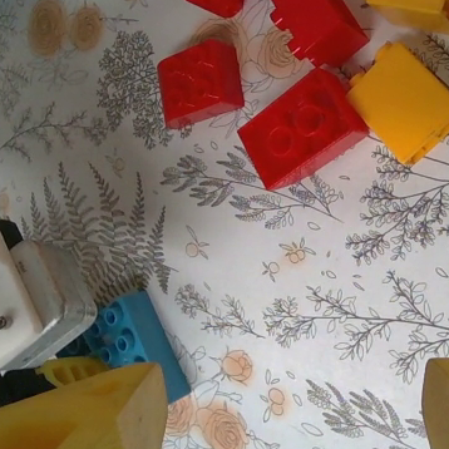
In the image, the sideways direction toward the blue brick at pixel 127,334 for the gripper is left.
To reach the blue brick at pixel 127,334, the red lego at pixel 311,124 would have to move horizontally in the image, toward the left.
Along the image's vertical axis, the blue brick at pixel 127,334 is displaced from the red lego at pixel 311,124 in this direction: down.
